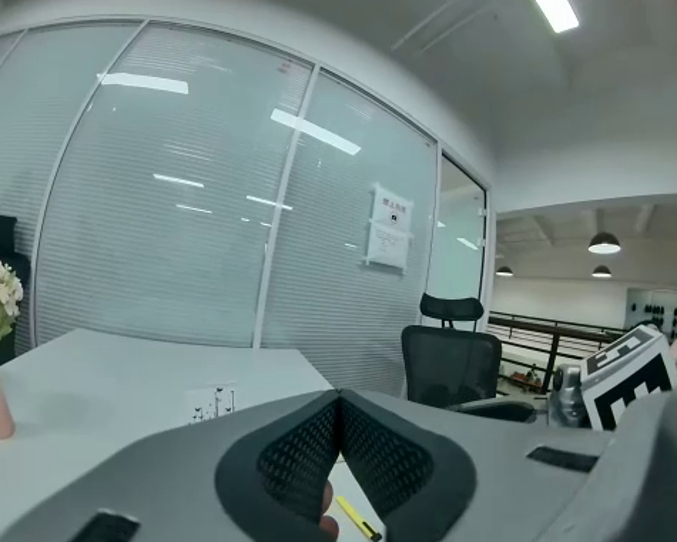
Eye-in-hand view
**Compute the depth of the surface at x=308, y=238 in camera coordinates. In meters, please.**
1.069 meters

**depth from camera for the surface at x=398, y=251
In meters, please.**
1.341 meters

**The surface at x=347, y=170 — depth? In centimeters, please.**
116.8 centimeters

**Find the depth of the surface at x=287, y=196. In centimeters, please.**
101.5 centimeters

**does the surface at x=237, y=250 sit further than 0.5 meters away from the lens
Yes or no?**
Yes

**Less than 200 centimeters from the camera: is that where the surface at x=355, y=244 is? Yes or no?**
Yes

